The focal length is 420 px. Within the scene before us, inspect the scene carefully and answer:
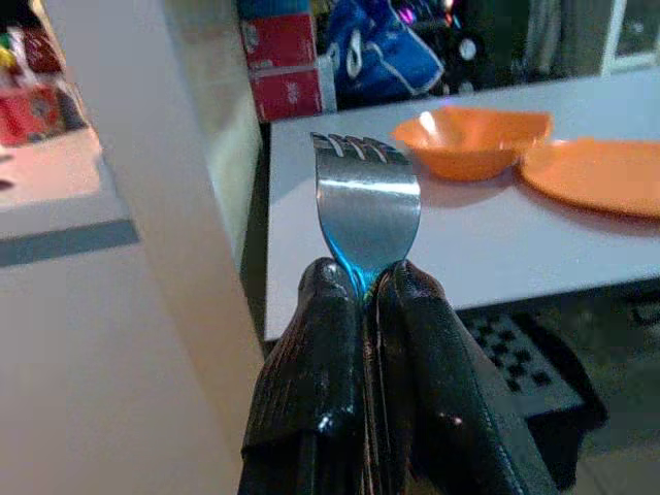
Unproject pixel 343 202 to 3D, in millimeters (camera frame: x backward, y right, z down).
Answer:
(-111, 2, -12)

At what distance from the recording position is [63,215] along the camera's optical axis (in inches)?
16.72

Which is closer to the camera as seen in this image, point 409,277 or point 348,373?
point 348,373

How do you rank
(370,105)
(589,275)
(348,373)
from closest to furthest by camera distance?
1. (348,373)
2. (589,275)
3. (370,105)

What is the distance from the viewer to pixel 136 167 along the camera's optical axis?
1.329 ft

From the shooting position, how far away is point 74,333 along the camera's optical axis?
0.509 m

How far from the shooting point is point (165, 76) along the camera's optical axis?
365 mm

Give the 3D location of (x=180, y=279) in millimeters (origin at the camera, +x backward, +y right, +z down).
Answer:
(-473, -173, 36)

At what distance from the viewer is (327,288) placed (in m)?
0.084

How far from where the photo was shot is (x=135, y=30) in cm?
34.7

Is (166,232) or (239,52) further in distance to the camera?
(239,52)

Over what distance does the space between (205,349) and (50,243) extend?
21.1cm

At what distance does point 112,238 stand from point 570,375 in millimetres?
821

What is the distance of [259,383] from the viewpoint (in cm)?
6.9

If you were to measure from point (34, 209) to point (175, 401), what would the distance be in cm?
30.9

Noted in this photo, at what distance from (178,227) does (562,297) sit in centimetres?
36.2

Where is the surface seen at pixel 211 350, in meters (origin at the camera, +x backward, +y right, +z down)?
(-0.533, -0.156, 0.129)

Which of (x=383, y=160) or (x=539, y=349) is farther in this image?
(x=539, y=349)

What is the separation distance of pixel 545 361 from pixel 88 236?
827mm

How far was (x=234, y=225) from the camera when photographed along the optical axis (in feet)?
1.601

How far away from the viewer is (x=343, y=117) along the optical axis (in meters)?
0.871

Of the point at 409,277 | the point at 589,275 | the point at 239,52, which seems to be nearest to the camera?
the point at 409,277

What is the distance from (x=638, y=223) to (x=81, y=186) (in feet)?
1.771
